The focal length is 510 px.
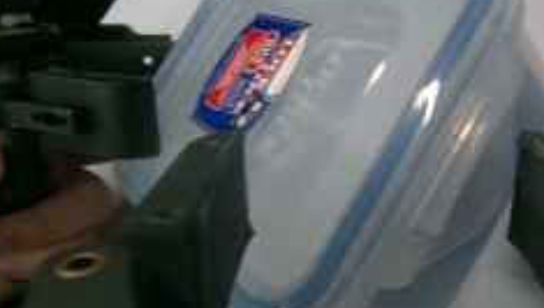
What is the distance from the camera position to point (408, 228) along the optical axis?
89 mm

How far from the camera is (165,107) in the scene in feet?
0.538

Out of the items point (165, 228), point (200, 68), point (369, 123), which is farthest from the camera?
point (200, 68)

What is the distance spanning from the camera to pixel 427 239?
0.092 metres

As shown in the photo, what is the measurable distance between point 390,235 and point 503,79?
0.121 feet

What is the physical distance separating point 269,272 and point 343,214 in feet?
0.056

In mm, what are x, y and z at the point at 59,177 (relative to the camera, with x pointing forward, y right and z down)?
(223, -86, 9)

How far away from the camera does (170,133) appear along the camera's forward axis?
0.154m

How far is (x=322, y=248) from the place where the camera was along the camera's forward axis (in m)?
0.092

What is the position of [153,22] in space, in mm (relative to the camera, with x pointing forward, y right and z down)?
(435, -95, -109)

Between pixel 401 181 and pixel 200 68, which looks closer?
pixel 401 181

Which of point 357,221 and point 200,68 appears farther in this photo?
point 200,68

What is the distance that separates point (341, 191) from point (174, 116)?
0.078 metres

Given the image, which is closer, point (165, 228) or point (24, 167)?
point (165, 228)

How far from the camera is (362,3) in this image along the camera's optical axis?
0.370ft

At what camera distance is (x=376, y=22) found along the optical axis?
0.106 meters

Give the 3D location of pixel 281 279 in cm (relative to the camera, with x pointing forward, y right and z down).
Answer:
(9.2, 0.2, 2.3)

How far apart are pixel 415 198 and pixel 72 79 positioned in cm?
10.6

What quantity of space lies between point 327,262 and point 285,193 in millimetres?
15

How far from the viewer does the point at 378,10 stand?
107 millimetres

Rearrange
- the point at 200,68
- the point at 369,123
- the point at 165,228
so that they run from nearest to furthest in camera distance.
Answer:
the point at 165,228 < the point at 369,123 < the point at 200,68

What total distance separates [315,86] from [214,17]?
0.225 feet

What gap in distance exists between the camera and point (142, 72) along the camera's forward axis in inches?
8.68
